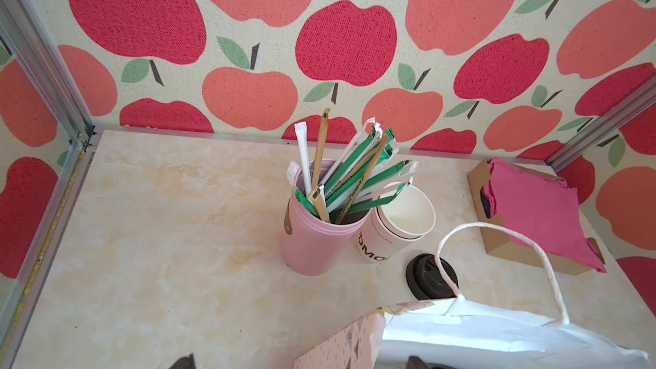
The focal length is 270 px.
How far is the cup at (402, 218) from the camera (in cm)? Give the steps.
Real span ≈ 13.8 cm
Edge pixels: (358, 248), (430, 201)
Span in pixels = √((430 − 358)² + (248 − 201)²) = 86 px
Depth = focal length × real span ÷ span in pixels = 270 × 13.8 ÷ 86 = 43.3 cm
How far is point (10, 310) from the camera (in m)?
0.393
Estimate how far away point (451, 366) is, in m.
0.301
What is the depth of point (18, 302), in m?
0.399
